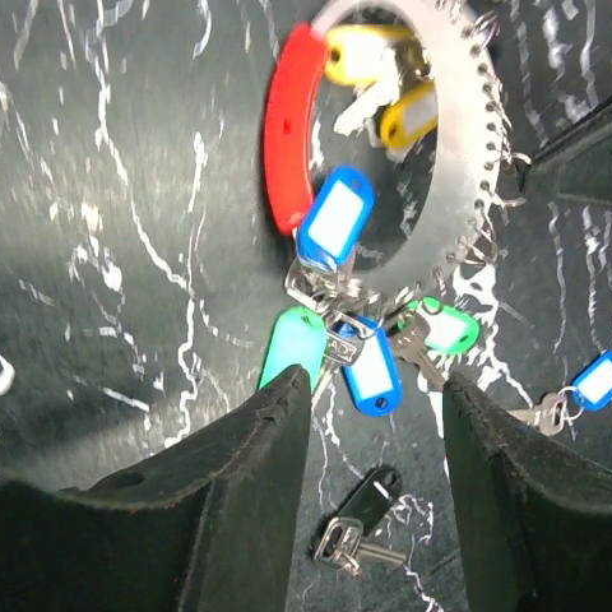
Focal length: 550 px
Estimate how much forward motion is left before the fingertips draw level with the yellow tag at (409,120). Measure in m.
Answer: ~0.127 m.
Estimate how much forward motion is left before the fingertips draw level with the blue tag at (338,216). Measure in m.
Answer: ~0.087 m.
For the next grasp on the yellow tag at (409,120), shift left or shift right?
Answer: Right.
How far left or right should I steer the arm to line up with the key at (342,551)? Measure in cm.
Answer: Left: 1.6 cm.
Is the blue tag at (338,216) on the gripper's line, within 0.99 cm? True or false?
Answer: False.
